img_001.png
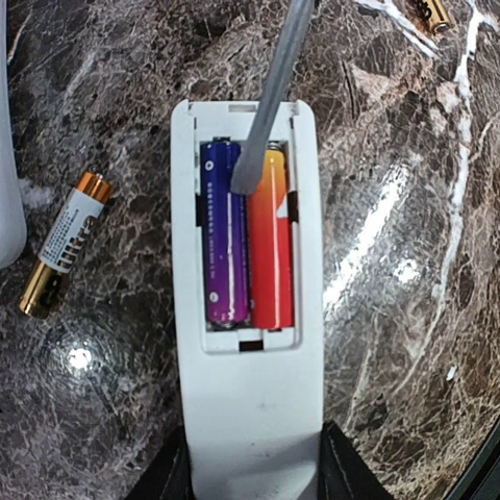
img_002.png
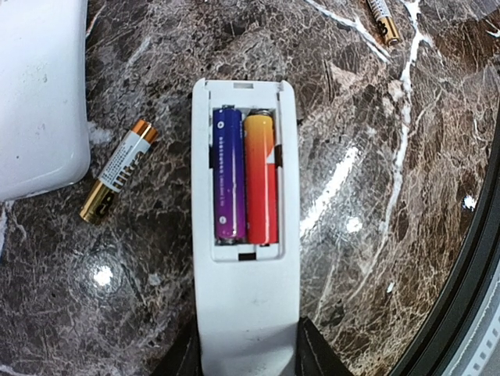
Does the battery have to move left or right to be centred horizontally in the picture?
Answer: right
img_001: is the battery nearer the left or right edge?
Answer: left
